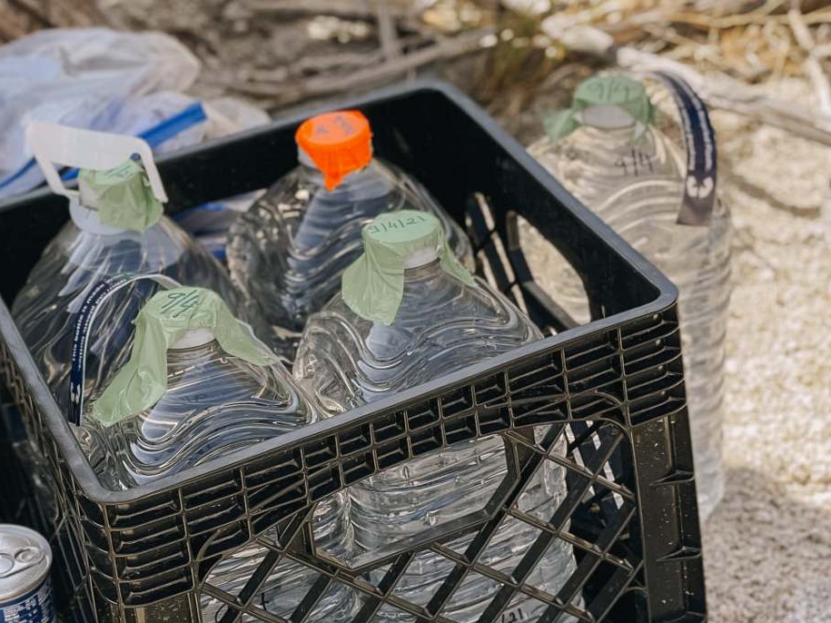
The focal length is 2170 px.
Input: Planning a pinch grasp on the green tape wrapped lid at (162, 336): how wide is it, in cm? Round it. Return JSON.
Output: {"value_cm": 8}
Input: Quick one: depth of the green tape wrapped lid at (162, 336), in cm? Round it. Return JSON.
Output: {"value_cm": 102}
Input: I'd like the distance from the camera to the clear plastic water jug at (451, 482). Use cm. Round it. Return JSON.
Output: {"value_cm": 108}
